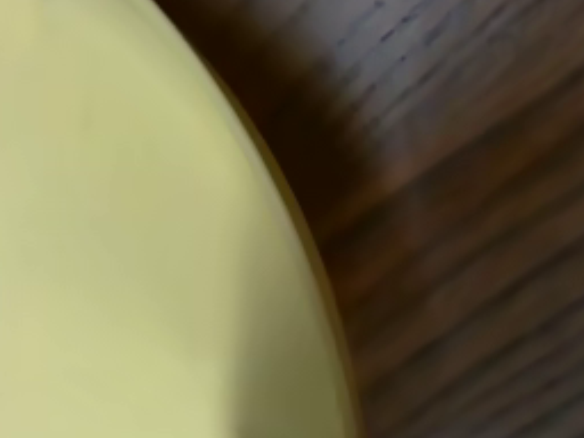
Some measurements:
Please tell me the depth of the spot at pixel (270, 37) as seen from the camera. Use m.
0.137 meters.
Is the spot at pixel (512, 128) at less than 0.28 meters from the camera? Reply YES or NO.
YES.
